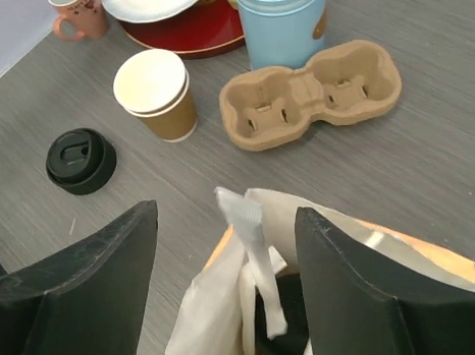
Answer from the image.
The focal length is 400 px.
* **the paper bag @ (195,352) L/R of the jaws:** left
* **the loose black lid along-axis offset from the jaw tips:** 25.7 cm
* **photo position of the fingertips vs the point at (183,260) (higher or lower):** higher
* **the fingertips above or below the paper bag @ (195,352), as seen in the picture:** above
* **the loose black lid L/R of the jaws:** left
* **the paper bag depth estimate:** 20.1 cm
